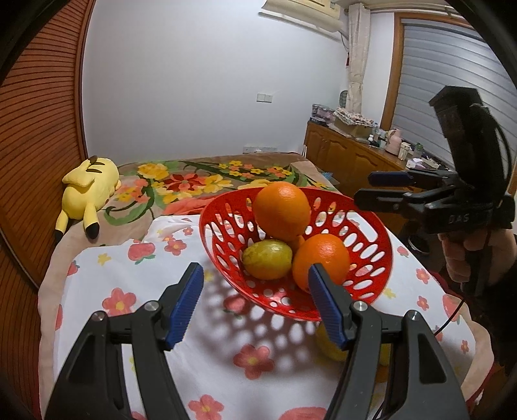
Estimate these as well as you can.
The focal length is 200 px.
Estimate the large orange @ [280, 206]'s real width, not how big it looks in the image.

About 7.9 centimetres.

which is nearer, the yellow plush toy @ [94, 181] or the large orange @ [280, 206]

The large orange.

